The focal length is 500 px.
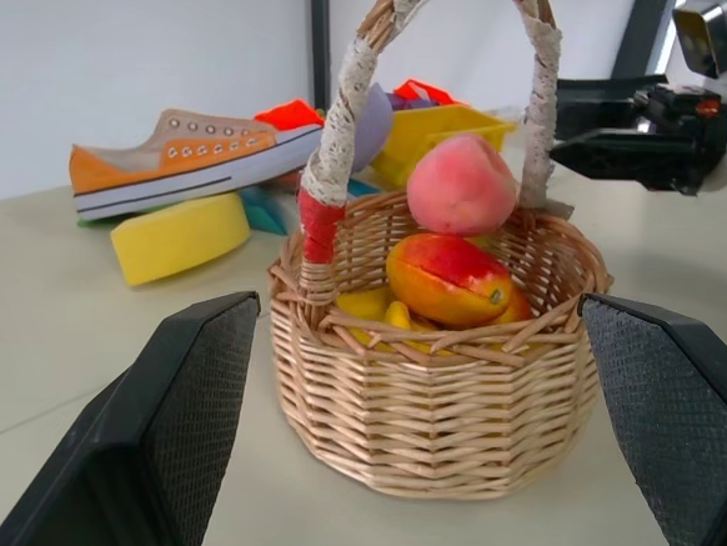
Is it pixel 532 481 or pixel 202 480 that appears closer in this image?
pixel 202 480

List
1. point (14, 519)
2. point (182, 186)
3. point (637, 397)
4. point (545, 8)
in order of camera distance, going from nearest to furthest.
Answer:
point (14, 519) < point (637, 397) < point (545, 8) < point (182, 186)

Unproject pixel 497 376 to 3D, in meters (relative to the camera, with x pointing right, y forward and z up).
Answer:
(0.059, 0.211, -0.045)

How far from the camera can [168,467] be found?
0.207 ft

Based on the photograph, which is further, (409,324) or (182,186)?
(182,186)

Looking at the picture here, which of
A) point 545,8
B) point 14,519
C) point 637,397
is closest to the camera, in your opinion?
point 14,519

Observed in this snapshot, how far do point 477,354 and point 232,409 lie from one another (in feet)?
0.46

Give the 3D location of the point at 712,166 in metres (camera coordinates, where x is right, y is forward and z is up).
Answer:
(0.214, 0.290, 0.065)

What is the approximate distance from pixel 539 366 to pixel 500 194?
121 mm

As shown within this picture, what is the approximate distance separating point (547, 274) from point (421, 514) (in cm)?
16.3

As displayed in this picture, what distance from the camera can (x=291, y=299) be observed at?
0.765ft

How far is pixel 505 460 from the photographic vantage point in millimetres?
233

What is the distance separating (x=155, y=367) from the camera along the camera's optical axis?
67 mm

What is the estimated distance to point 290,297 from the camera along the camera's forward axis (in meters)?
0.23

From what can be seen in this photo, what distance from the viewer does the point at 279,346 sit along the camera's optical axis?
10.15 inches

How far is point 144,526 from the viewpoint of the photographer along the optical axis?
0.207 feet

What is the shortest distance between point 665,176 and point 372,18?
0.23 m

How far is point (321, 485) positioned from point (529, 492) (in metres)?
0.11

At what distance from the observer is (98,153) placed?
50.7 centimetres

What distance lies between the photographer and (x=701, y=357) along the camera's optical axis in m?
0.07

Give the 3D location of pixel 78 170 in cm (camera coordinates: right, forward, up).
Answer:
(-27.7, 47.8, 10.0)

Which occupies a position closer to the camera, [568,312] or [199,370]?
[199,370]

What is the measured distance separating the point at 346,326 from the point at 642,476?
0.497ft
